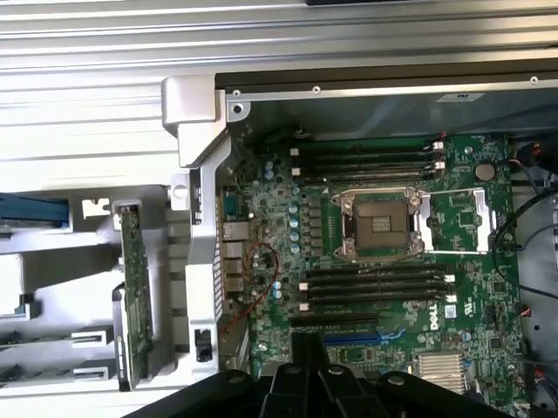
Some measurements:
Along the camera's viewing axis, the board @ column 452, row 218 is 14.3 in out.
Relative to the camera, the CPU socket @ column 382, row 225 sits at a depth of 14.2 in.
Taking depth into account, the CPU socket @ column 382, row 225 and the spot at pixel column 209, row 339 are 8.8 in apart.
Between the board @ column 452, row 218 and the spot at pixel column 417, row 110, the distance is 5.7 in.
